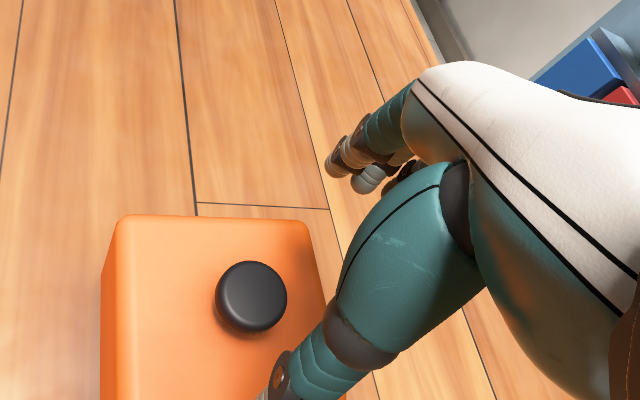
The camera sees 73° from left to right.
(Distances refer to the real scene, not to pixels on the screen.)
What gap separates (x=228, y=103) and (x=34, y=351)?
0.285 meters

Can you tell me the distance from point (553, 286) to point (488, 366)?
0.445 meters

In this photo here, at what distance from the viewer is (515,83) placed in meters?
0.099

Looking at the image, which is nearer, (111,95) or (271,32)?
(111,95)

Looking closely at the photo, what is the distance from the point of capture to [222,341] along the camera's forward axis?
24.2cm

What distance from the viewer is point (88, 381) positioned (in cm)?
27.8

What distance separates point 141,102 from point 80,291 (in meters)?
0.188

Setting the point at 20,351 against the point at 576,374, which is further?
the point at 20,351

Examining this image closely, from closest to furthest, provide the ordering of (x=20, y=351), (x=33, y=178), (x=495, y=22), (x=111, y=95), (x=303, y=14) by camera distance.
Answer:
1. (x=20, y=351)
2. (x=33, y=178)
3. (x=111, y=95)
4. (x=303, y=14)
5. (x=495, y=22)

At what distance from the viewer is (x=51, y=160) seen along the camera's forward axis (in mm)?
339

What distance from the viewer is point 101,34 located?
1.400ft

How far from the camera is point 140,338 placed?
0.729 feet

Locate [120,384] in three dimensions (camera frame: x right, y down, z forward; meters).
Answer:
(-0.097, 0.090, 0.212)

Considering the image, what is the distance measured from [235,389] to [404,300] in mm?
171

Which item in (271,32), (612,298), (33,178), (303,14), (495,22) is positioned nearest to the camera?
(612,298)

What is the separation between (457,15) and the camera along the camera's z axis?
268.6cm

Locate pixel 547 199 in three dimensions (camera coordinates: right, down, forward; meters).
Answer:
(0.034, 0.000, 0.065)

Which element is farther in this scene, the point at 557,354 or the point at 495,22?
the point at 495,22

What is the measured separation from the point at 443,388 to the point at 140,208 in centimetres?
31.7

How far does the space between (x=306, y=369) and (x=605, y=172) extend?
3.54 inches

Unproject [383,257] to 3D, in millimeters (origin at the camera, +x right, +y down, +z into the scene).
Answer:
(14, 12, 94)

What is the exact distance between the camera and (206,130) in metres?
0.429

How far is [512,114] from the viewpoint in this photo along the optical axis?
0.272 feet
